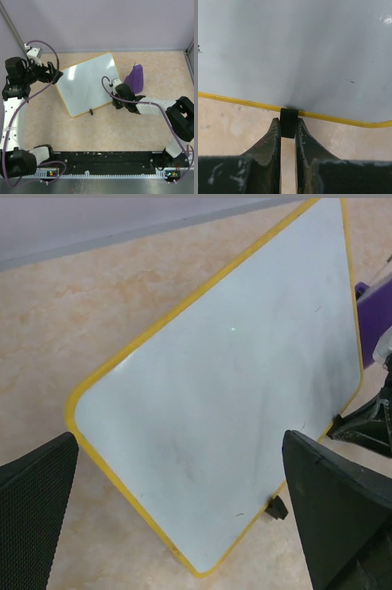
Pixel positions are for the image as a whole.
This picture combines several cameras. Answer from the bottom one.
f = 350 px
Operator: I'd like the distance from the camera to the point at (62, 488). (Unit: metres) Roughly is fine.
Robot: Somewhere near 0.13 m.
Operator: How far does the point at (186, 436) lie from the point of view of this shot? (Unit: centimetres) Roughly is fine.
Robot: Close to 31 cm.
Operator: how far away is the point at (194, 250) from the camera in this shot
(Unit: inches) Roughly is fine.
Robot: Somewhere near 24 in.
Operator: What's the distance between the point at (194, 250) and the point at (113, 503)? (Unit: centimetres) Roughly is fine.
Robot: roughly 43 cm
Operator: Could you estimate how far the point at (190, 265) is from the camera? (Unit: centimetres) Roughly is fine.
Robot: Depth: 58 cm.
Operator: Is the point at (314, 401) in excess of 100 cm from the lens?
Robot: No.
